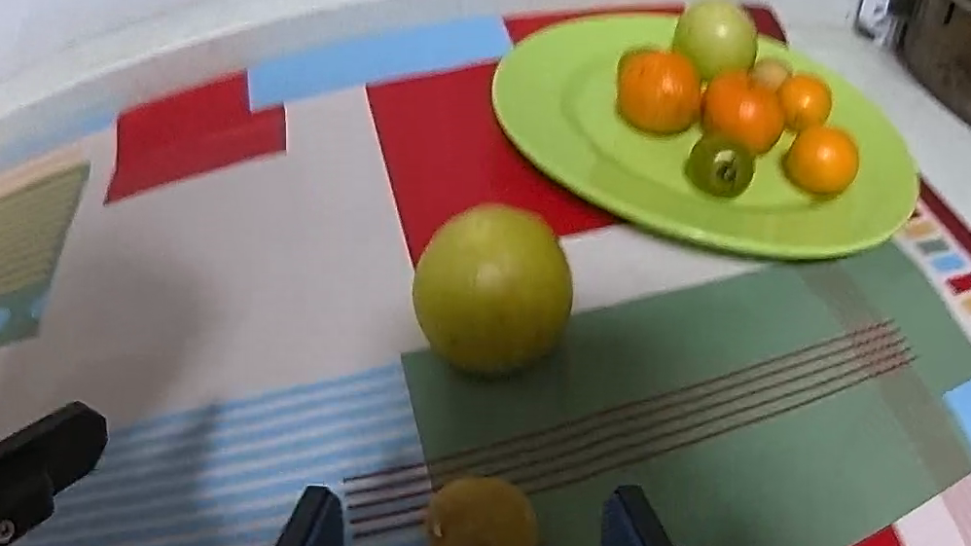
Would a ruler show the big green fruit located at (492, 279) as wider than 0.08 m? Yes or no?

No

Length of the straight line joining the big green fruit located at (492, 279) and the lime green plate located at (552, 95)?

~0.158 m

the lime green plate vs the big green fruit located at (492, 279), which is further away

The lime green plate

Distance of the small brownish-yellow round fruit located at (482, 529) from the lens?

~0.138 m

